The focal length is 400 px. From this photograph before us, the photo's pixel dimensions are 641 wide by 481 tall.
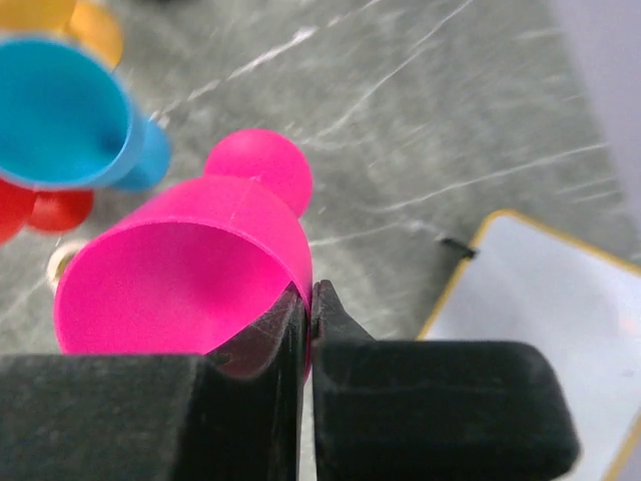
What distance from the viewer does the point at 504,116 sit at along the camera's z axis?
1.496 feet

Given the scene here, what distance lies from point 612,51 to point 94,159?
1.737 ft

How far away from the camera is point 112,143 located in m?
0.318

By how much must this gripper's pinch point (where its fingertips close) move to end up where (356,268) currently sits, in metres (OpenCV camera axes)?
(0.034, 0.017, 0.286)

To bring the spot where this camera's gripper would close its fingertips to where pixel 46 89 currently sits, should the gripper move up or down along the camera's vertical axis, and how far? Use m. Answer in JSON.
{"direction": "up", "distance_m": 0.110}

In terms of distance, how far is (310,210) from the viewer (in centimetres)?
41.8

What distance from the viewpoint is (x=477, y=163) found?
17.90 inches

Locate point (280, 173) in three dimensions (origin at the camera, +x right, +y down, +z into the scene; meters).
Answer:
(-0.032, -0.043, 0.267)

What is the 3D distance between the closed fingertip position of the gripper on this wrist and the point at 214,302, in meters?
0.060

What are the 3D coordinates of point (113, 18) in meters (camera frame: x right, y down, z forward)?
(-0.198, -0.202, 0.360)

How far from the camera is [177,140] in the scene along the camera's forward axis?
38.3 cm

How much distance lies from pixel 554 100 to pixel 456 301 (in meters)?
0.271

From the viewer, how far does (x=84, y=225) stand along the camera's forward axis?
0.373m

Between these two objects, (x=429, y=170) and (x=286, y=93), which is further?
(x=429, y=170)

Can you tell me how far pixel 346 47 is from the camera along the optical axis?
0.409 meters

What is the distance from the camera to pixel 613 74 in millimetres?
438

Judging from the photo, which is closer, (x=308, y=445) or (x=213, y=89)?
(x=308, y=445)

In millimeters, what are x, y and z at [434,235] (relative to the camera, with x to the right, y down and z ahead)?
(122, -2, 452)

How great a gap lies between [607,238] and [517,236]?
0.181 meters

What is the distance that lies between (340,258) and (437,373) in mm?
398

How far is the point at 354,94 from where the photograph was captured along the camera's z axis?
416 mm

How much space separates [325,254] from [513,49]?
1.051 ft

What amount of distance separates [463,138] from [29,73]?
396mm

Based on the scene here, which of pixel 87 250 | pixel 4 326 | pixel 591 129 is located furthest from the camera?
pixel 591 129

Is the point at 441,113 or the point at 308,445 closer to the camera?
the point at 308,445

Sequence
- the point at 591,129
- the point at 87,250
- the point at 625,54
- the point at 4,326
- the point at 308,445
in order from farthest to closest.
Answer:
the point at 591,129
the point at 625,54
the point at 4,326
the point at 87,250
the point at 308,445

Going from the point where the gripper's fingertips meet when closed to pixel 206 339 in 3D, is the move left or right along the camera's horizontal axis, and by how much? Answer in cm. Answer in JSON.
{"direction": "left", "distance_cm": 5.1}
